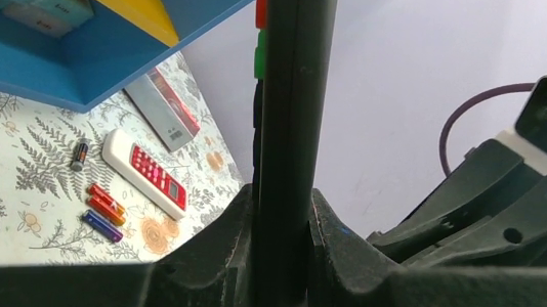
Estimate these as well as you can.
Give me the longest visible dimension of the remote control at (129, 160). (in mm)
130mm.
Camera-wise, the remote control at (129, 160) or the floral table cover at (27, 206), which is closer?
The floral table cover.
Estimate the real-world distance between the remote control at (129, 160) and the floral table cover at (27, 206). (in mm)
143mm.
